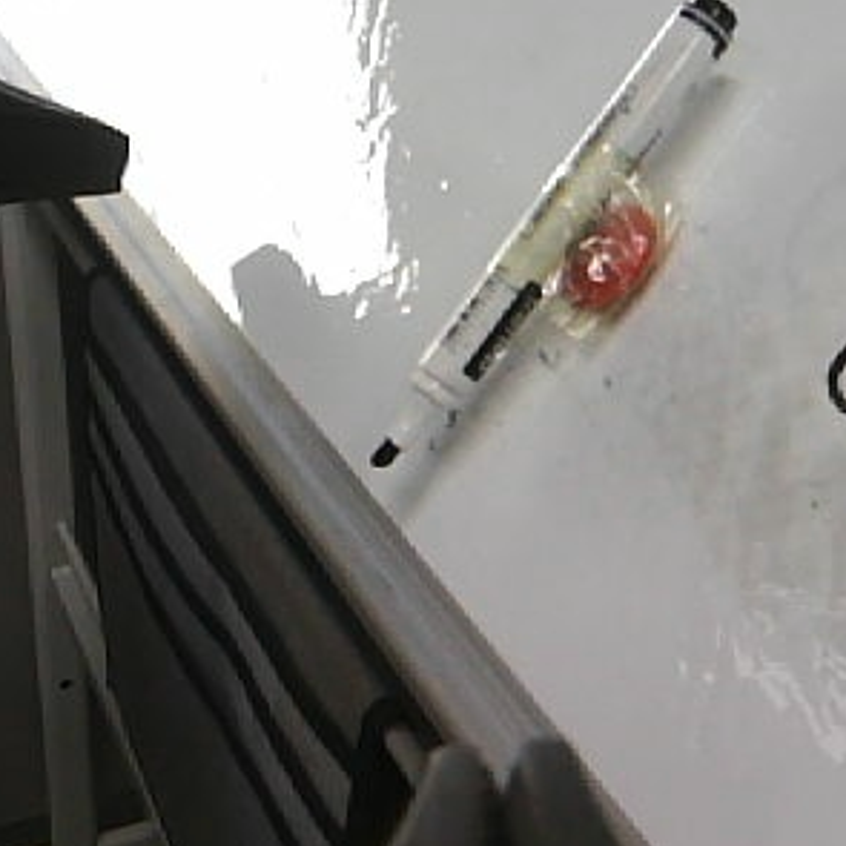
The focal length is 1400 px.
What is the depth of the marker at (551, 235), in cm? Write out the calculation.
Real size ≈ 14.3 cm
Edge pixels: (383, 465), (722, 2)
Size in pixels = √((722 - 383)² + (465 - 2)²) = 574 px
Depth = focal length · real size / size in pixels = 1400 · 14.3 / 574 = 34.9 cm
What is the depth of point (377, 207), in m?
0.447
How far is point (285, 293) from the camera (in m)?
0.460
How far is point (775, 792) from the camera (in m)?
0.262
